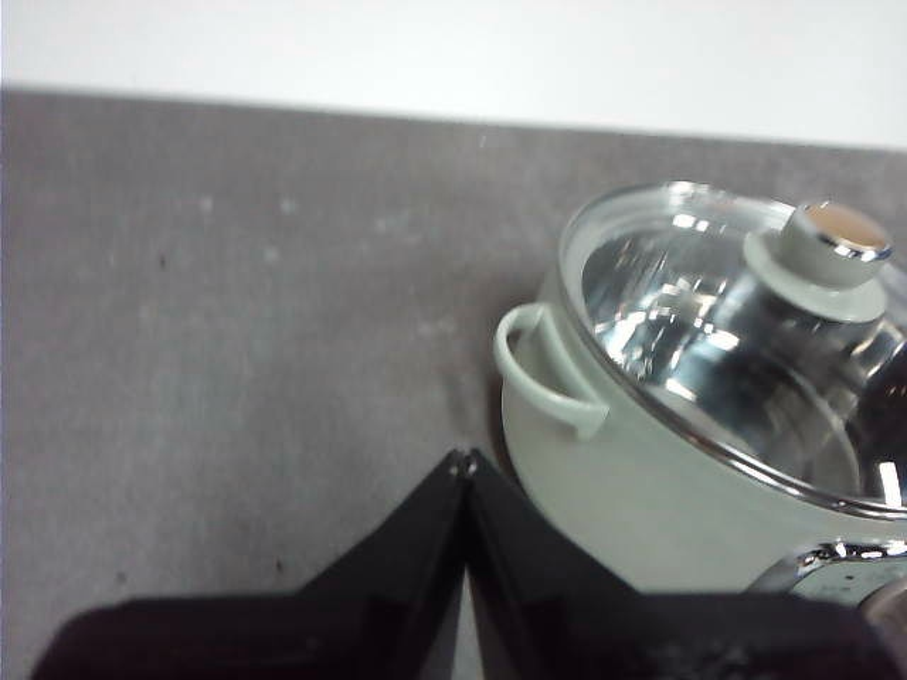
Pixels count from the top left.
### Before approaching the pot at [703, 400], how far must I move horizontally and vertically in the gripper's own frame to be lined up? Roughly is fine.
Right 16cm, down 12cm

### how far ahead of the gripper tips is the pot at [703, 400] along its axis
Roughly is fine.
29cm

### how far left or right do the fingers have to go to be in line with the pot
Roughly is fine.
Right 16cm

